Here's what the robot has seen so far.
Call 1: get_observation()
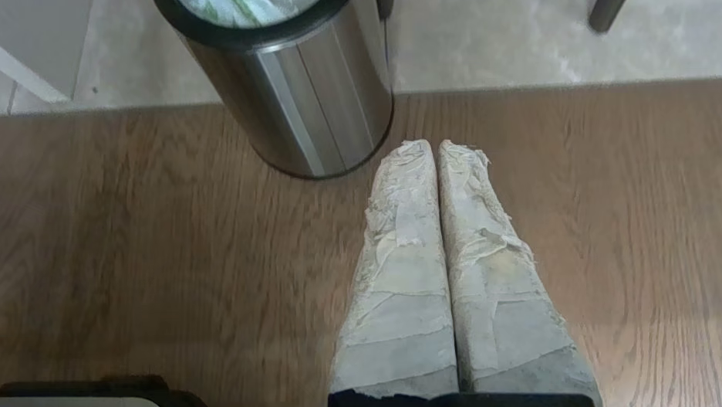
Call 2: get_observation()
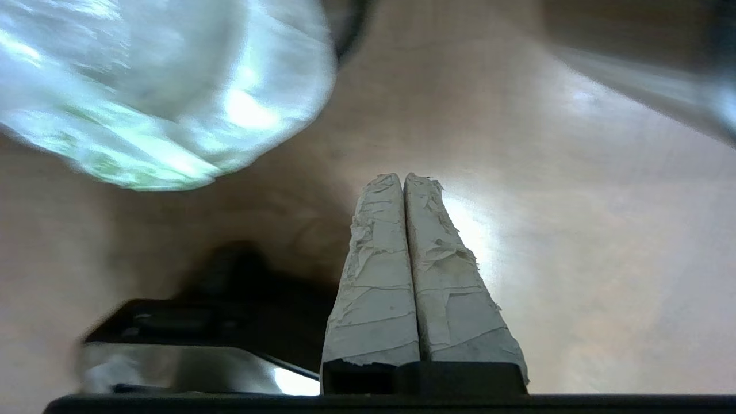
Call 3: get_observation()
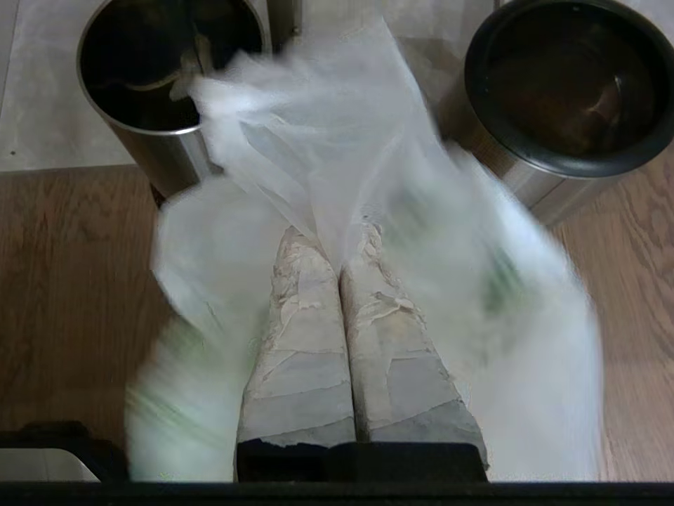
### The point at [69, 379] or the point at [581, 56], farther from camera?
Between the point at [69, 379] and the point at [581, 56], the more distant from the lens is the point at [69, 379].

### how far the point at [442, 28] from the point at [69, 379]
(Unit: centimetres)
The distance from the point at [442, 28] to the point at [69, 379] is 86.6 cm.

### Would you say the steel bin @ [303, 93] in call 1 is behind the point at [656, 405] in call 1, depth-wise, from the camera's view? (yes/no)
No

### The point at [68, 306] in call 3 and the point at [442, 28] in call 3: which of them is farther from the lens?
Measured from the camera, the farther of the point at [68, 306] in call 3 and the point at [442, 28] in call 3 is the point at [442, 28] in call 3.

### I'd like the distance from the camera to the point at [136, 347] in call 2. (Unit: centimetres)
In camera coordinates, the point at [136, 347] in call 2 has a depth of 48.8 cm.

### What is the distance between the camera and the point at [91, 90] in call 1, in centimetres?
The point at [91, 90] in call 1 is at a depth of 82.7 cm.

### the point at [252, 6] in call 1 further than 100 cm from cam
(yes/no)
No

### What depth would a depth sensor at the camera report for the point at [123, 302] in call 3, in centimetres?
From where the picture was taken, the point at [123, 302] in call 3 is about 66.9 cm away.

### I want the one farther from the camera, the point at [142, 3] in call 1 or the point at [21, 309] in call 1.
Between the point at [142, 3] in call 1 and the point at [21, 309] in call 1, the greater distance from the camera belongs to the point at [142, 3] in call 1.

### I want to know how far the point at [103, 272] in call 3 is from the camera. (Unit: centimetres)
The point at [103, 272] in call 3 sits 68.0 cm from the camera.

